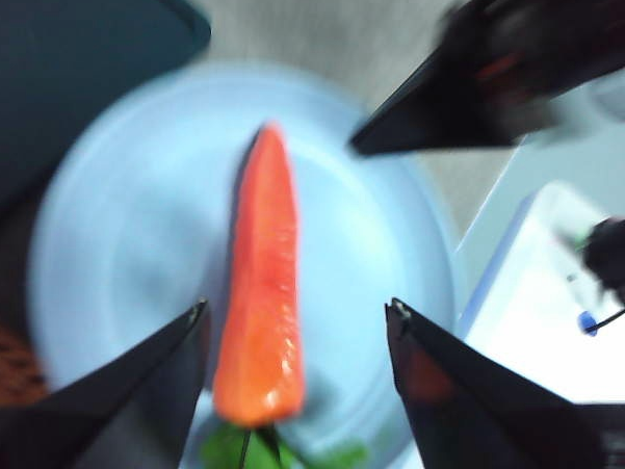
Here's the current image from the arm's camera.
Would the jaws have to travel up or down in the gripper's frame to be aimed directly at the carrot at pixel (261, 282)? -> down
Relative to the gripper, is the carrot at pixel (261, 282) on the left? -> yes
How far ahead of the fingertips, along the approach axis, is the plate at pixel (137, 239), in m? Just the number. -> 0.100
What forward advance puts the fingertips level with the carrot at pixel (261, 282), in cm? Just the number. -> 7.8
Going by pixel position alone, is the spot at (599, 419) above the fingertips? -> no
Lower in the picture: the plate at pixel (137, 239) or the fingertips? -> the fingertips
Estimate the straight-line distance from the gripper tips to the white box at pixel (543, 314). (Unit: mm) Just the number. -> 290
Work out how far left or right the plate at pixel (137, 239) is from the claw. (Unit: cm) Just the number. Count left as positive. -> +8.0
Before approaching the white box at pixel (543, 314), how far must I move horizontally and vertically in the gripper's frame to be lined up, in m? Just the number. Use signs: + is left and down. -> [-0.182, +0.119]
